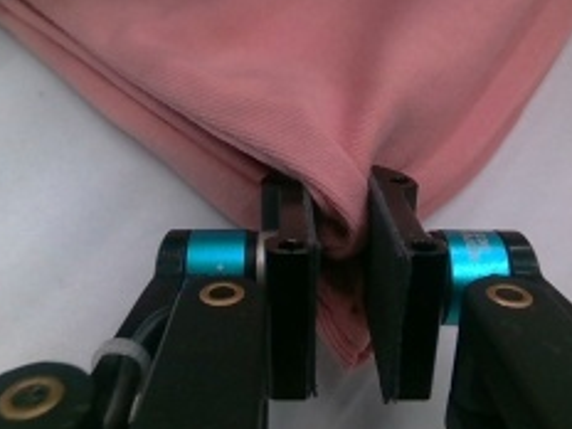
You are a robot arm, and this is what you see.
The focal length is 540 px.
Check whether the point at (410, 255) lies at a greater depth than the point at (523, 8). Return a boolean.
False
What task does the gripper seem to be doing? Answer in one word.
Grasping
How far is it from the bunched pink layers seen at (319, 38) over to the point at (11, 134)? Tell me briefly.
I get 3.0 inches.
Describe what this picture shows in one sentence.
A black gripper with blue metallic parts is pinching a piece of pink fabric over a pale surface.
What's the camera's distance to the point at (252, 279)? Tell me briefly.
Maybe 3.0 inches.
What is the distance between the camera and the bunched pink layers seen at (319, 38)? Tell me briefly.
4.5 inches.
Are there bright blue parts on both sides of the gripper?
Yes, there is a bright blue part on each side.
